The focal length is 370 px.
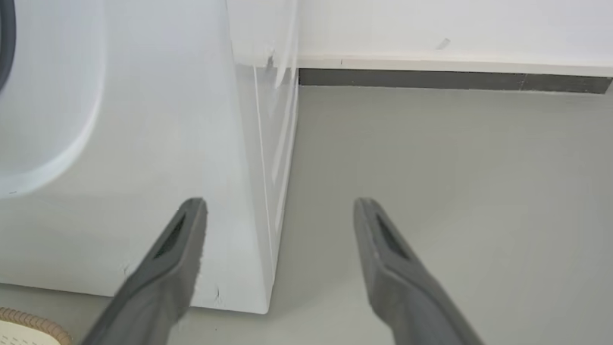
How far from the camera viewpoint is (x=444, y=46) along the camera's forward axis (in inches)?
32.38

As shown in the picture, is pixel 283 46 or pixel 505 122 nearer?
pixel 283 46

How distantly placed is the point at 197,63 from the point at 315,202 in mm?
451

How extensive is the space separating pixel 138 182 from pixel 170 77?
114 millimetres

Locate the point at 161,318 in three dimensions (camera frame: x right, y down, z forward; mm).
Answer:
(-31, 31, 76)

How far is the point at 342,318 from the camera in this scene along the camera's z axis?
0.51 m

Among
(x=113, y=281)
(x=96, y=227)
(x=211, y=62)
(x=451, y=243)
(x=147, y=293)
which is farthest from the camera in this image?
(x=451, y=243)

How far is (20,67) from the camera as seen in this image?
252 mm

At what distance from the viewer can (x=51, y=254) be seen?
40.8 cm

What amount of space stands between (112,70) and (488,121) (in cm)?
76.2

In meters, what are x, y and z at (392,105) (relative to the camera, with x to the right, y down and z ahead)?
(0.186, -0.148, 0.847)

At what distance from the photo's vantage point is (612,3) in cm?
75.7

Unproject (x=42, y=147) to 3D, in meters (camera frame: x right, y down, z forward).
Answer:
(-0.231, -0.023, 0.305)

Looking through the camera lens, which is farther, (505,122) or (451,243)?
(505,122)

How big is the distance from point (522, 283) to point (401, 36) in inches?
20.79

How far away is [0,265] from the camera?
445 millimetres

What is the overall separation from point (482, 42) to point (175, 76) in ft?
2.51

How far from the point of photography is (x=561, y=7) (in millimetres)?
763

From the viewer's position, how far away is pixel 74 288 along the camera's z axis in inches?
18.73

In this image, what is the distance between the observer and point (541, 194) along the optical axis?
2.191ft

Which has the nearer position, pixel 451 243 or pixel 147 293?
pixel 147 293

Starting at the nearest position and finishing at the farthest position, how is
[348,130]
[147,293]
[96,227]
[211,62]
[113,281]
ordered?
[147,293] < [211,62] < [96,227] < [113,281] < [348,130]

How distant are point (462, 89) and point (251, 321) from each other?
0.69m
